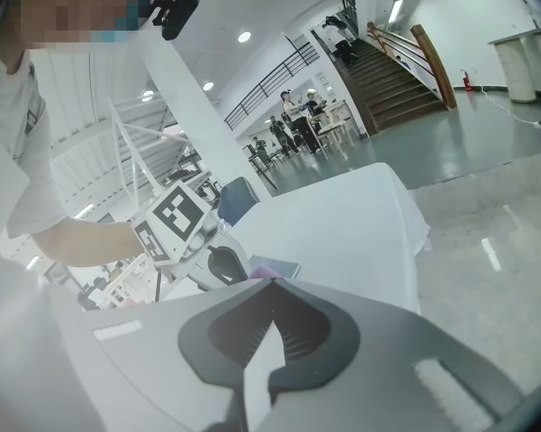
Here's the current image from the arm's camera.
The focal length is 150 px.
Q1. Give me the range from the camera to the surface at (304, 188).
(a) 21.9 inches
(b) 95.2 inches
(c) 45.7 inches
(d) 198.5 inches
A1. a

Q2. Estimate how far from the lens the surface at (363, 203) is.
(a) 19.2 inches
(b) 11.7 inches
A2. b

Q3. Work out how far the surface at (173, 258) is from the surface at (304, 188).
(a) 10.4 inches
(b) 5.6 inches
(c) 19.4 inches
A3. c

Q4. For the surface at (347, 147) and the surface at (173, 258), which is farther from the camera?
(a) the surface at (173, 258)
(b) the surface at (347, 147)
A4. b

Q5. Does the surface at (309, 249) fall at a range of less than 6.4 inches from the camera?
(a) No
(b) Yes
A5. a

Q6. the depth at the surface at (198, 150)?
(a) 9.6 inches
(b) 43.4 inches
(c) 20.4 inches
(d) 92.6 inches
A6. b

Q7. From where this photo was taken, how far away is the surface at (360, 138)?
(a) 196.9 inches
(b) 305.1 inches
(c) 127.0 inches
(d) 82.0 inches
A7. d

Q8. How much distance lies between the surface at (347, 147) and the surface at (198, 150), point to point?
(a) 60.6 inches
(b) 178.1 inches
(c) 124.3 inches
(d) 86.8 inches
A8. d

